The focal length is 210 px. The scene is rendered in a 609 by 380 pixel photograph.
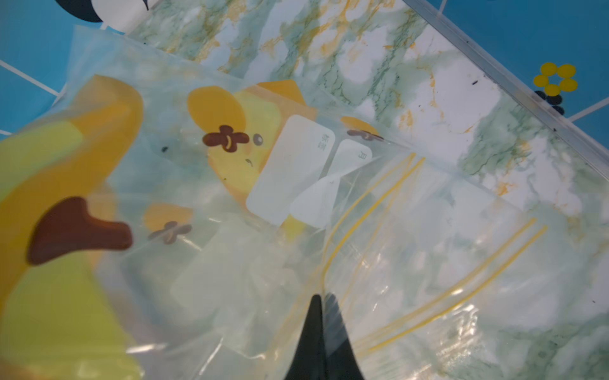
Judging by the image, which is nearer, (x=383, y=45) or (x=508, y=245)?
(x=508, y=245)

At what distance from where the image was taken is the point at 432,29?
0.664 feet

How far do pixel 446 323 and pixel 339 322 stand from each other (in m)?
0.139

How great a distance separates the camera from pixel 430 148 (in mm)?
187

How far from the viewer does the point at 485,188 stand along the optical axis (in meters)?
0.175

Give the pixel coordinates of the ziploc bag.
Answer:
(297,213)

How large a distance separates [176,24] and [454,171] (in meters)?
0.337

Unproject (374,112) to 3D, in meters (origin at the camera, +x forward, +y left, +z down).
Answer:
(0.198, -0.055, -0.064)

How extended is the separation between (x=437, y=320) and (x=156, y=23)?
0.414 metres

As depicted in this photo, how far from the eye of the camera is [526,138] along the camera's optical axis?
0.176m

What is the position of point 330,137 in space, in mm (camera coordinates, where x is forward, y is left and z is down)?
(193, -13, -41)

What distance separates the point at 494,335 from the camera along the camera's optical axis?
0.520 ft

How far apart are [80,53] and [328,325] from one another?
0.404 meters

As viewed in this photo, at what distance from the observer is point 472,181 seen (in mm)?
177

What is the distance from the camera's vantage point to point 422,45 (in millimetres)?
202

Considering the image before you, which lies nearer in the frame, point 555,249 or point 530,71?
point 555,249

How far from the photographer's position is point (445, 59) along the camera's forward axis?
0.196 m
